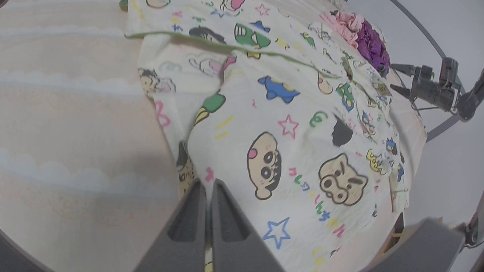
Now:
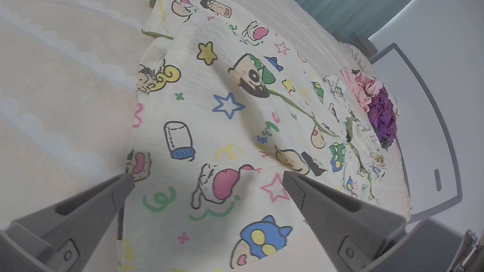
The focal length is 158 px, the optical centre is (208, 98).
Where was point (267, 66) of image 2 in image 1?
[257, 31]
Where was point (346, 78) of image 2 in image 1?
[327, 21]
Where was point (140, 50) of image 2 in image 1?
[132, 55]
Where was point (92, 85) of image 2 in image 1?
[99, 107]
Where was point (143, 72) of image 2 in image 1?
[145, 74]
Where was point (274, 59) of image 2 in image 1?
[259, 23]
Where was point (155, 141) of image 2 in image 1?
[186, 137]
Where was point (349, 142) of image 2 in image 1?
[351, 80]
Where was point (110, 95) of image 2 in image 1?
[123, 109]
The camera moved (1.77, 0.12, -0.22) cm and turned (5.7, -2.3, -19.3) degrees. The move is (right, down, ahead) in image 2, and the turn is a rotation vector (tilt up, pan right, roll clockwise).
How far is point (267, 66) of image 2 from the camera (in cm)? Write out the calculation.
Same point in image 1: (257, 31)
Lens distortion: too large to triangulate
Depth by eye ≈ 21.6 cm
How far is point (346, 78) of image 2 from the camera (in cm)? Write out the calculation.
Same point in image 1: (327, 21)
Lens distortion: too large to triangulate
Depth by eye ≈ 51.8 cm
